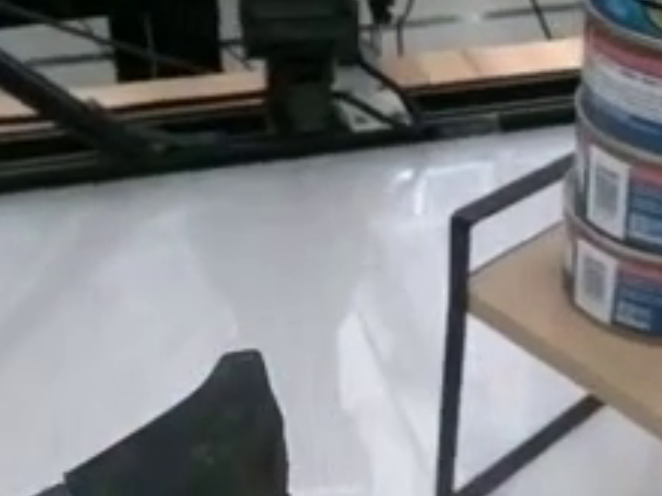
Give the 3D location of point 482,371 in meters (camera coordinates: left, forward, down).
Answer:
(-0.094, 0.594, 0.075)

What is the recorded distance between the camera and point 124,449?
0.279 ft

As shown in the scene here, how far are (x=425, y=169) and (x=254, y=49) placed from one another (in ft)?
0.553

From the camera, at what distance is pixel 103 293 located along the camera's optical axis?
68.0 cm

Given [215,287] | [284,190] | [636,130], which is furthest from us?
[284,190]

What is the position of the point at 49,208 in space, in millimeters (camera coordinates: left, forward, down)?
(213, 777, -30)

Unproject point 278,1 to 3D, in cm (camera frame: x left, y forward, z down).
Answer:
(3.7, 73.4, -18.4)

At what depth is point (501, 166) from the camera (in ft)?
2.629

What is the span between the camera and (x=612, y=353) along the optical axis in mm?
379

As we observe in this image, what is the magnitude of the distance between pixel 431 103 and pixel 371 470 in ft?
1.408

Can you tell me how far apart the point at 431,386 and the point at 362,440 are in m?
0.060

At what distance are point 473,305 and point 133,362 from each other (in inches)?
10.80

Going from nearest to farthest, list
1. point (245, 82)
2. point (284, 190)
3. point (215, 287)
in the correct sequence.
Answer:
point (215, 287)
point (284, 190)
point (245, 82)

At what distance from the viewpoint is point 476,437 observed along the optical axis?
0.549 meters

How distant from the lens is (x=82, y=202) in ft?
2.557

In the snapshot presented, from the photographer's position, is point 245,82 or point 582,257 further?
point 245,82

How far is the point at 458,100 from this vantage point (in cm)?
87.6

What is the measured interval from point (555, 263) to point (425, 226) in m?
0.304

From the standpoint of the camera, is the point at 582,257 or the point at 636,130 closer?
the point at 636,130

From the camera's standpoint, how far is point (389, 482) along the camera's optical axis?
526 mm

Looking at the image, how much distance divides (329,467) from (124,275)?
9.36 inches

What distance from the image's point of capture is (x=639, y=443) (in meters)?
0.537
